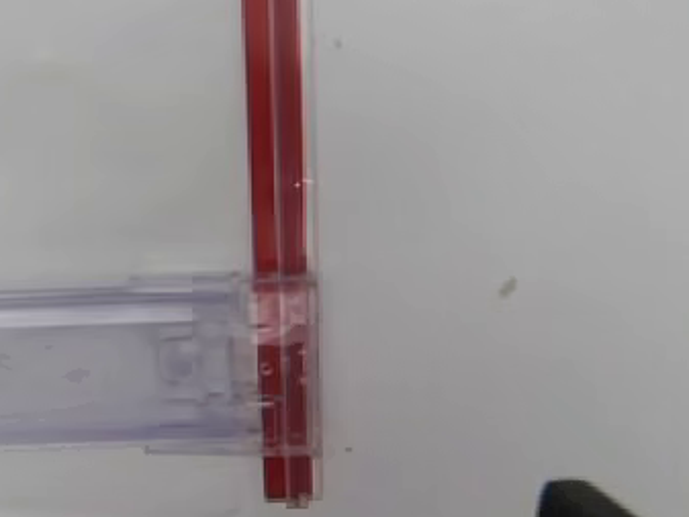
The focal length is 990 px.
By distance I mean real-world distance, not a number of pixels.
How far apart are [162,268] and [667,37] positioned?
0.330 ft

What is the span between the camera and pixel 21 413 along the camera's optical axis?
20.0cm

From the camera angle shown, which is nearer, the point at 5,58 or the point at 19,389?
the point at 5,58

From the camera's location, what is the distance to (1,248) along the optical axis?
18.8 centimetres

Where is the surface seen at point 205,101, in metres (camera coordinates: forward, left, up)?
(0.182, 0.026, 0.029)

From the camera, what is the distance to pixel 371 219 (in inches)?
7.60

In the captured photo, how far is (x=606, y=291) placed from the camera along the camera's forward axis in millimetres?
202

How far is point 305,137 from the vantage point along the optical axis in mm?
186

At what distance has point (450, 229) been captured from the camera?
0.640 feet

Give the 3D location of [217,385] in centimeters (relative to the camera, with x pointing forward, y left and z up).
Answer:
(20.1, 2.6, -2.6)

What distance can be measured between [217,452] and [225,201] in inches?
2.17

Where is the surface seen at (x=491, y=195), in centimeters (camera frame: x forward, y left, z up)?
(19.3, -2.7, 1.2)

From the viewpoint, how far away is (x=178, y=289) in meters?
0.194

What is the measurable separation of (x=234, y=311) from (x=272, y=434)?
0.094 ft

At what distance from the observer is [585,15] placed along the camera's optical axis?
0.602 ft

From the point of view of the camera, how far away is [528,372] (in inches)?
8.14

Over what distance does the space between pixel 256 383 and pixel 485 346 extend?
46 mm

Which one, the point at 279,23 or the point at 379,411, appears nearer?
the point at 279,23

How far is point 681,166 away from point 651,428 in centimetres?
5.5

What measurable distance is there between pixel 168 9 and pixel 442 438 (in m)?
0.103
